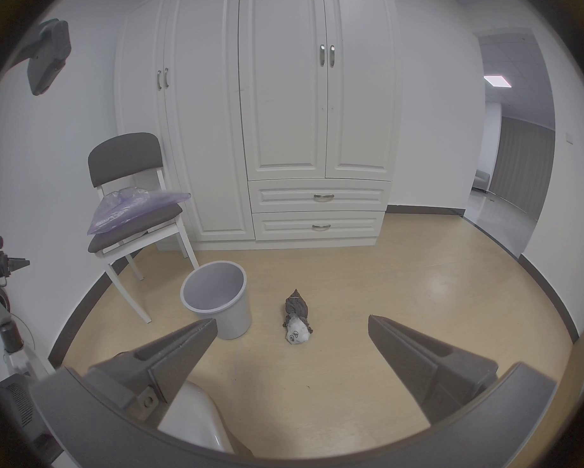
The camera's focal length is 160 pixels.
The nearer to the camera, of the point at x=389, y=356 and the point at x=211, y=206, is the point at x=389, y=356.
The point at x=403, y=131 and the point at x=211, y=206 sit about 163 cm from each other.
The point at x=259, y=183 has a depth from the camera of 82 cm.
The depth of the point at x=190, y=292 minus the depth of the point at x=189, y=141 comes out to -18 cm.
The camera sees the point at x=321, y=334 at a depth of 57 cm.
